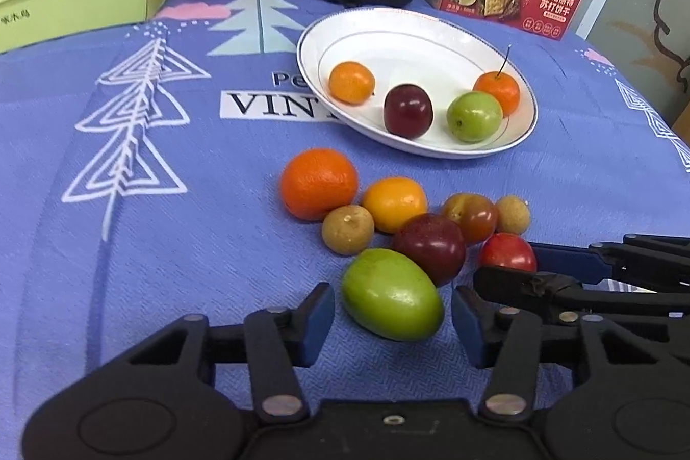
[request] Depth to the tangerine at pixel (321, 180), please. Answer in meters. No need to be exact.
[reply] Looks like 0.18 meters.
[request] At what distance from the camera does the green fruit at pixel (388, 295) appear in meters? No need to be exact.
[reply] Estimated at 0.14 meters.
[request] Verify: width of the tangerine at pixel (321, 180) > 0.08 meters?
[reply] No.
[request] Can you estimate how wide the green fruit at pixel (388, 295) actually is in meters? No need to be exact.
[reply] 0.04 meters, roughly.
